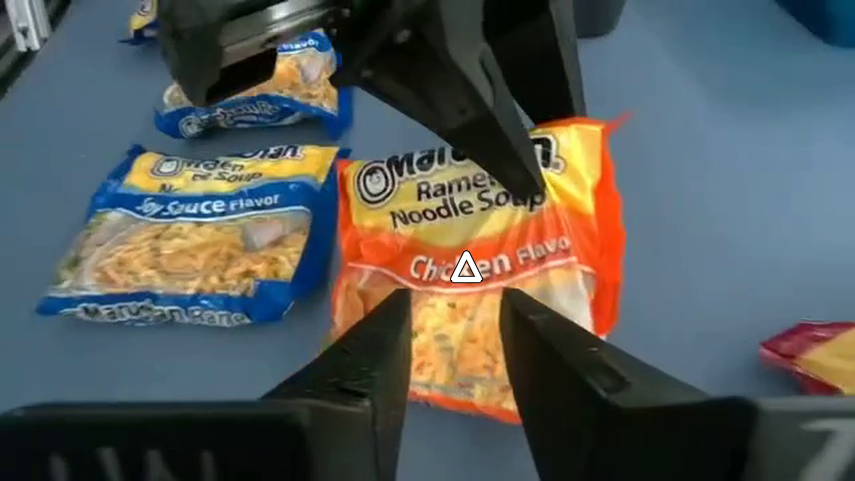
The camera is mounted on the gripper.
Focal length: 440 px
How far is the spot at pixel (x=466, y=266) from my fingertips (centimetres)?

around 5.1 cm

